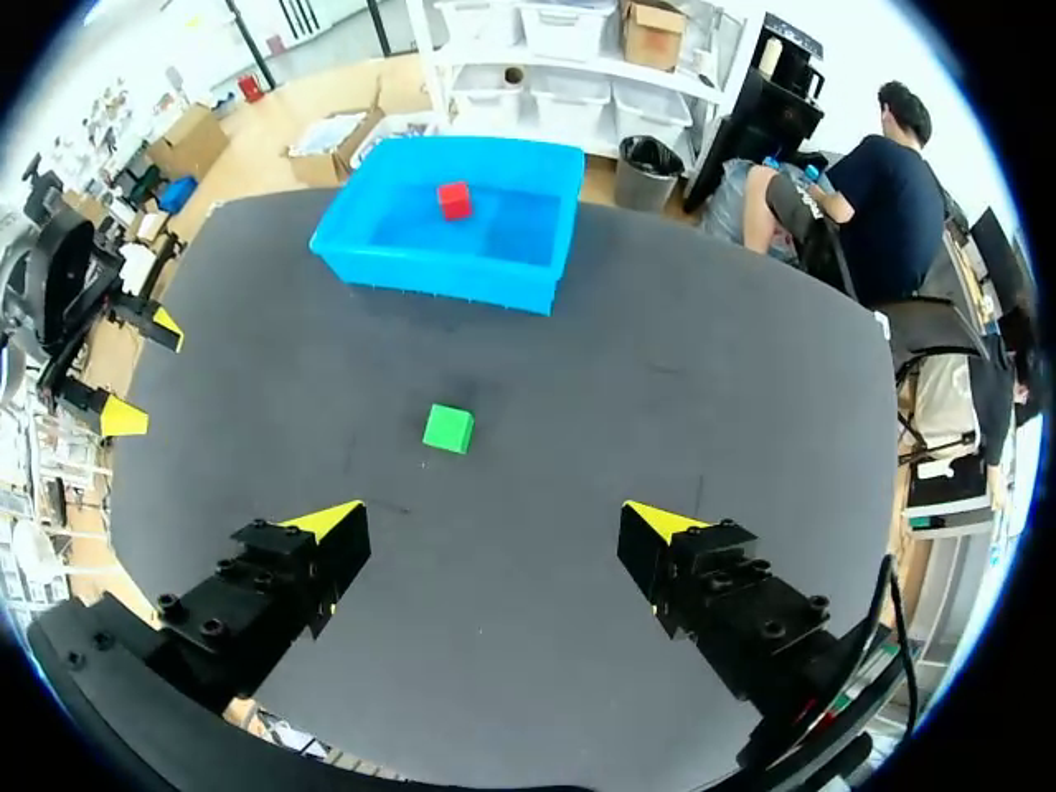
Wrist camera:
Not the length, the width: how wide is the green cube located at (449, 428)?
around 3.3 cm
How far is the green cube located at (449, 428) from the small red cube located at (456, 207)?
around 22.3 cm
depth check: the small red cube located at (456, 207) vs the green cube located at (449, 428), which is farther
the small red cube
